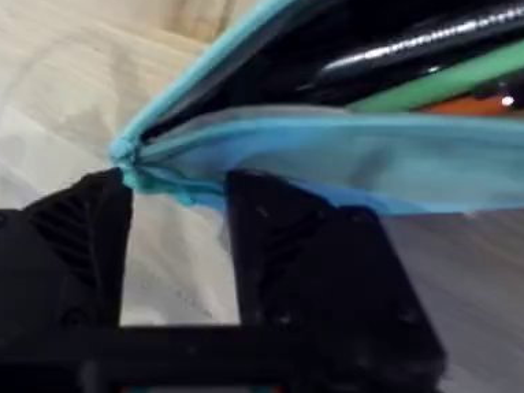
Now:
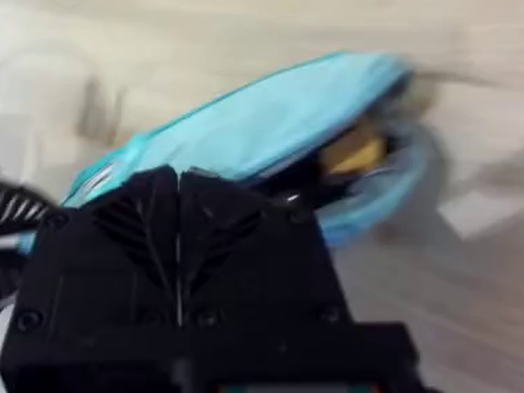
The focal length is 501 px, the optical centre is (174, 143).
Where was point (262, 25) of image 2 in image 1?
out of view
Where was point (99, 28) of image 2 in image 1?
out of view
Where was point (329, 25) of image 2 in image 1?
out of view
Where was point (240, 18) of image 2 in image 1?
out of view
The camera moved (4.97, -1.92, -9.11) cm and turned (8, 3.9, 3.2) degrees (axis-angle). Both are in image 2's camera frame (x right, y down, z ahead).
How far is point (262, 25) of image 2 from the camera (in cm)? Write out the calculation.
Same point in image 1: out of view, so can't triangulate
Depth ≈ 31.6 cm
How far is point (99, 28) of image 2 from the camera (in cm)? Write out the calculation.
Same point in image 1: out of view, so can't triangulate
Depth ≈ 39.1 cm
